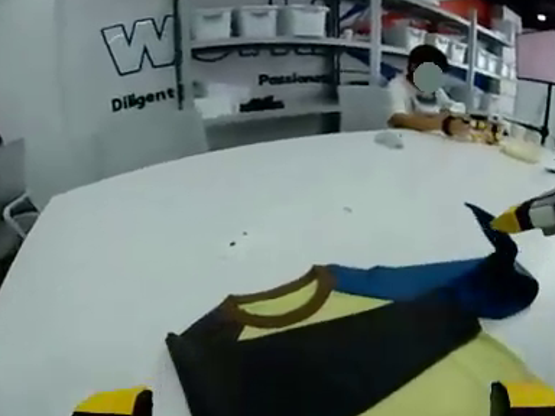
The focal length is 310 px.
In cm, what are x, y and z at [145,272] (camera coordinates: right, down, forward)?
(-20.2, 9.1, 42.7)

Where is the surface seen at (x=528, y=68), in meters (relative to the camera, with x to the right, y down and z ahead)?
(1.646, -1.051, 1.410)

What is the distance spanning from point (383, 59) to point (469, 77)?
1.034m

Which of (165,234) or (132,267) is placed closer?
(132,267)

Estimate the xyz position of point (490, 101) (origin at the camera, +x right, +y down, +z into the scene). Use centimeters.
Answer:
(286.1, -160.2, 332.1)

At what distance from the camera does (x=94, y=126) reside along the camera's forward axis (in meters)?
2.138

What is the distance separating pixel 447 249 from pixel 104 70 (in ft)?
8.568

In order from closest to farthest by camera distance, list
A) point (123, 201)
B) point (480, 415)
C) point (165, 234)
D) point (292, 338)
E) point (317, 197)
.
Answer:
point (480, 415) → point (292, 338) → point (165, 234) → point (317, 197) → point (123, 201)

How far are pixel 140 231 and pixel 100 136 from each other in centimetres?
65.6

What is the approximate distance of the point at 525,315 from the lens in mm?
285

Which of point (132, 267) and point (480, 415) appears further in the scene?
point (132, 267)

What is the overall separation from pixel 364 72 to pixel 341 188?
9.144 feet

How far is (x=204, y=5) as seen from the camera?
7.089 feet

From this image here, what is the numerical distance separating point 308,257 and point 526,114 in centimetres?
500.3

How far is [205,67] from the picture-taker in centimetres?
239.1

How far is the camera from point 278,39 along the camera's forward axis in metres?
1.909

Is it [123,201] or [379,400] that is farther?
[123,201]

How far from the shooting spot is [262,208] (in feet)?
1.941

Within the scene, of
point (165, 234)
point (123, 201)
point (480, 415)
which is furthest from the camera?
point (123, 201)

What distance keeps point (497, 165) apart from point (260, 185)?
0.816 meters

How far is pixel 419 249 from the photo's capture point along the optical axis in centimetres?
44.0

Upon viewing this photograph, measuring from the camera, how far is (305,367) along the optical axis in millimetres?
266

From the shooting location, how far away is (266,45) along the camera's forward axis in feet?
8.302
